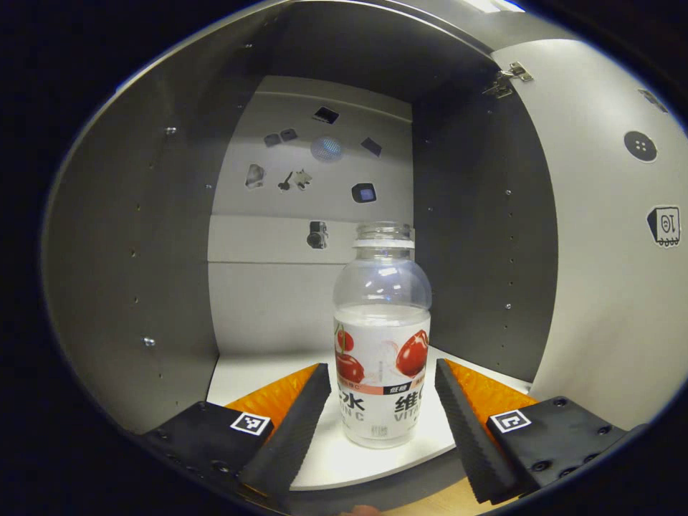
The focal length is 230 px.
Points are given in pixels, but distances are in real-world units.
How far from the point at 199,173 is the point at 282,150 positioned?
0.17 metres

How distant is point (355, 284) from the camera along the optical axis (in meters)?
0.14

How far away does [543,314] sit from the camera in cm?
17.2

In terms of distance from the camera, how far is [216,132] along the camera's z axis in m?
0.23

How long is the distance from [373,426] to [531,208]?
29.5 cm

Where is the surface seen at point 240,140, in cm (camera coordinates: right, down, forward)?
(-18.7, -22.5, 31.8)

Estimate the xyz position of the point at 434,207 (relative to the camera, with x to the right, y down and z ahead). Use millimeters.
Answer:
(156, -102, 369)

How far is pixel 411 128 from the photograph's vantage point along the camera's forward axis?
17.05 inches

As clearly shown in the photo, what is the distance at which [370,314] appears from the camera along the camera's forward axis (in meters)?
0.12

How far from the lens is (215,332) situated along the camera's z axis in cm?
29.9

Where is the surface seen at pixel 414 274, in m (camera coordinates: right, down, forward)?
(0.044, 0.012, 0.139)

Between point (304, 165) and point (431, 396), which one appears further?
point (304, 165)

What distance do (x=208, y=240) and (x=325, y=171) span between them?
0.754ft

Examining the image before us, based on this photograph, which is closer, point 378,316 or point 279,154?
point 378,316

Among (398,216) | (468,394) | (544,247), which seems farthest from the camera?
(398,216)

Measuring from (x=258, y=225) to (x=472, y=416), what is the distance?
0.35 metres

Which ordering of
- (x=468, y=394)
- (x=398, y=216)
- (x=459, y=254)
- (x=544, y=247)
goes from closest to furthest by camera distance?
(x=468, y=394) < (x=544, y=247) < (x=459, y=254) < (x=398, y=216)

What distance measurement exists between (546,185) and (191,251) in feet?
1.36

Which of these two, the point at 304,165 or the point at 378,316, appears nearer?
the point at 378,316

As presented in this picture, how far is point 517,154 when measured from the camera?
203 mm

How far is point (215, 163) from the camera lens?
271 mm

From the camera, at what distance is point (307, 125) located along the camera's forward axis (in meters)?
0.36

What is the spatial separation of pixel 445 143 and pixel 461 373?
0.41 m
